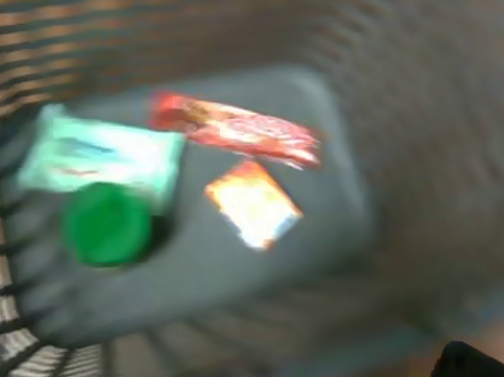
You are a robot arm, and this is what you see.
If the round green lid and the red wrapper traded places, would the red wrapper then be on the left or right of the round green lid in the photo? Left.
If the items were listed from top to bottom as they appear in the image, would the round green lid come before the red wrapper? No.
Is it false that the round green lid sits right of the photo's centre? Yes.
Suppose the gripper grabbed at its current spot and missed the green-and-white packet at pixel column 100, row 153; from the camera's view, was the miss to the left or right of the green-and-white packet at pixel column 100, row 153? Right.
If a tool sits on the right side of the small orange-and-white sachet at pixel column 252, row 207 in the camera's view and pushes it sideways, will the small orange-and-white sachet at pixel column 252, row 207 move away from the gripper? No.
